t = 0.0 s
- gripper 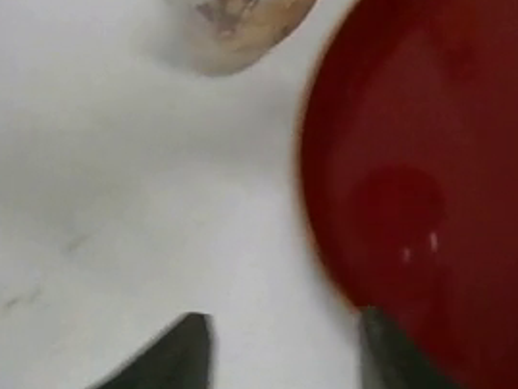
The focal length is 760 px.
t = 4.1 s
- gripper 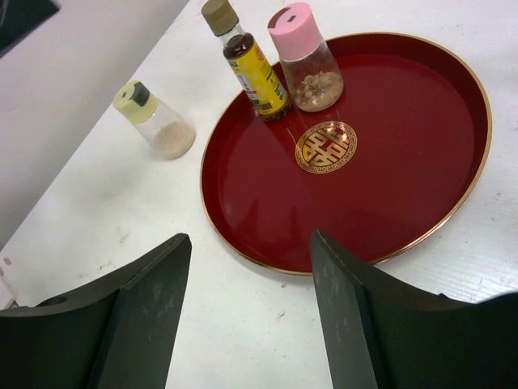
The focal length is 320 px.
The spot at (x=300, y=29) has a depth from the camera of 30cm.
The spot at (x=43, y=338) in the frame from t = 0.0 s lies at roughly 41cm from the camera.
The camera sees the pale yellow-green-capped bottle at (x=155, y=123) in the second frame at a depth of 42cm.
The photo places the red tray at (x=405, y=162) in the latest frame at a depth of 30cm.
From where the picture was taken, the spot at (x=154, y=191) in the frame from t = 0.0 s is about 43cm away.
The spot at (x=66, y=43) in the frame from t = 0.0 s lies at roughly 55cm from the camera.
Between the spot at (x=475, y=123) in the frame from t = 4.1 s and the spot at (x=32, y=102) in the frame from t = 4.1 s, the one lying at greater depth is the spot at (x=32, y=102) in the frame from t = 4.1 s.
